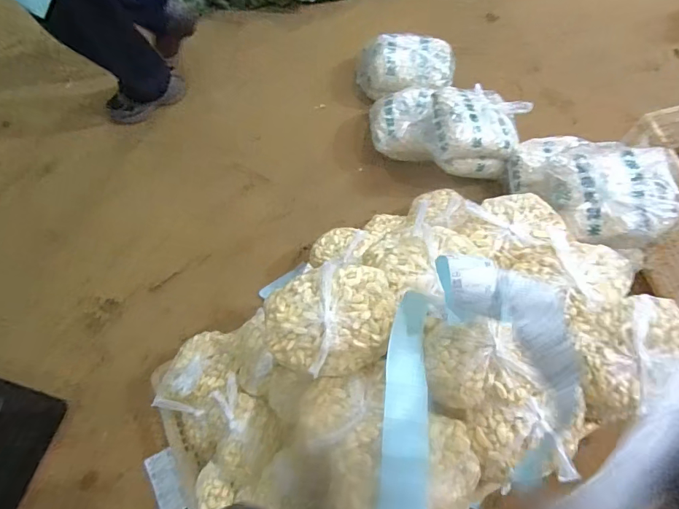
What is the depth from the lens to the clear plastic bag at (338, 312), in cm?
73.8
